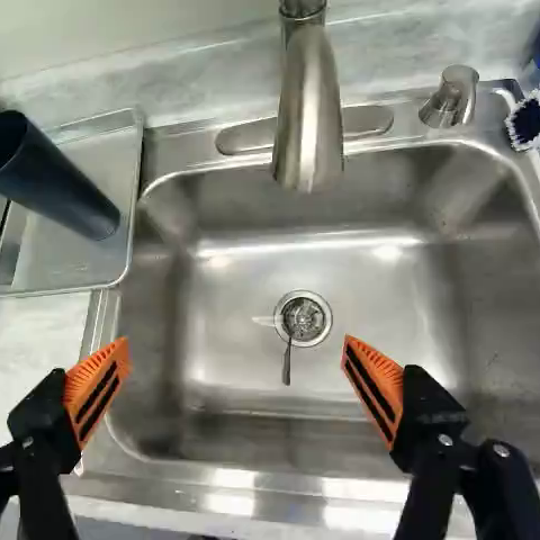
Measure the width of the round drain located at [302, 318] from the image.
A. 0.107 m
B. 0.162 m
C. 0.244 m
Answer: A. 0.107 m
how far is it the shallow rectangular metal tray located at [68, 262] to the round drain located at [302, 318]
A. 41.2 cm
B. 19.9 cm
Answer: A. 41.2 cm
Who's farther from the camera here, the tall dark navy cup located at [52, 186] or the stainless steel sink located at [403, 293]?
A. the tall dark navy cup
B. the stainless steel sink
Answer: B. the stainless steel sink
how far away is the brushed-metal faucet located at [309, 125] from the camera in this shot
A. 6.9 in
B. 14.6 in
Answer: A. 6.9 in
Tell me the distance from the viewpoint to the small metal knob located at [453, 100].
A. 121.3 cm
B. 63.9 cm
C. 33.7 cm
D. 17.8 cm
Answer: C. 33.7 cm
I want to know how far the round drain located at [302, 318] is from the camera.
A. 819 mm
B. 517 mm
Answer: B. 517 mm
